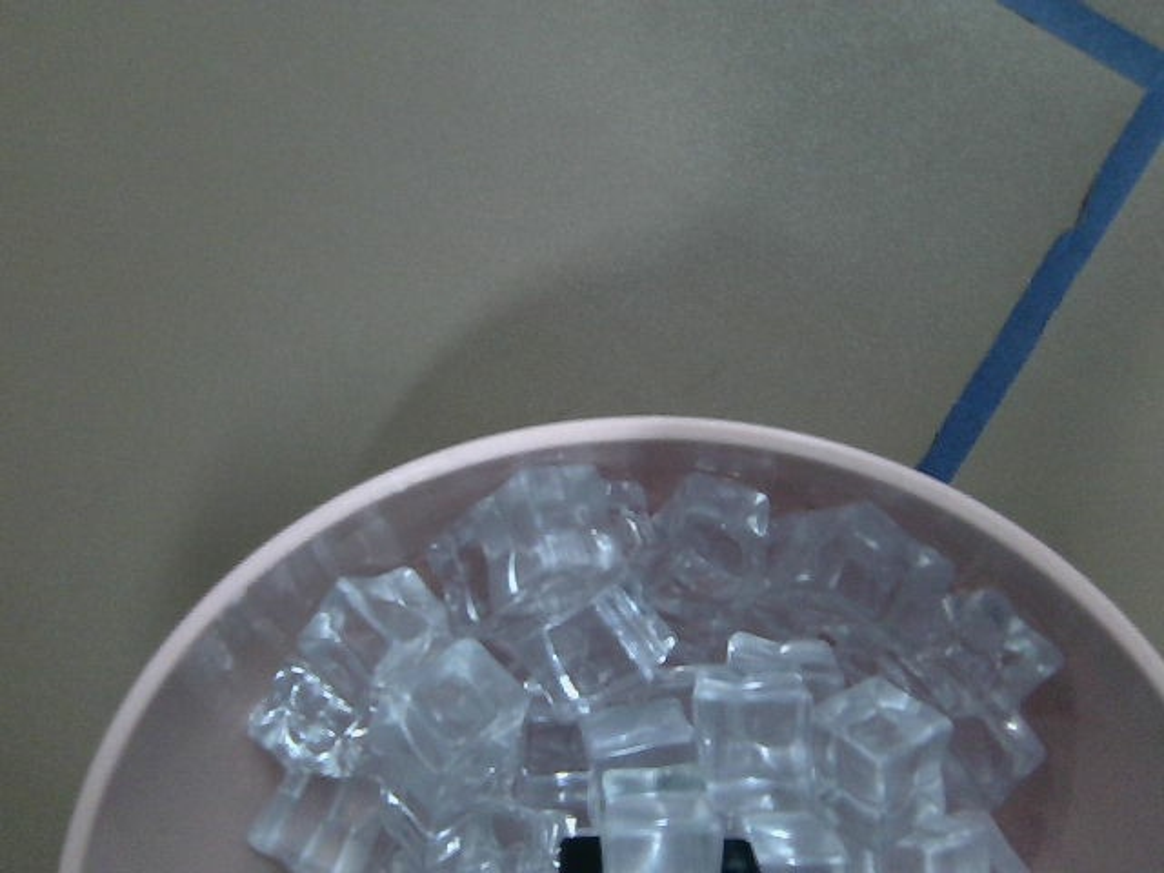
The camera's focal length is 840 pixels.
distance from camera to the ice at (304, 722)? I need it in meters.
about 0.178 m
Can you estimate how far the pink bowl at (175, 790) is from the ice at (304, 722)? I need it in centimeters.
about 2.7 cm
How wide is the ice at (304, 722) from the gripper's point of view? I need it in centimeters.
about 2.4 cm
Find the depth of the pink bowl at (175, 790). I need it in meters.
about 0.161 m
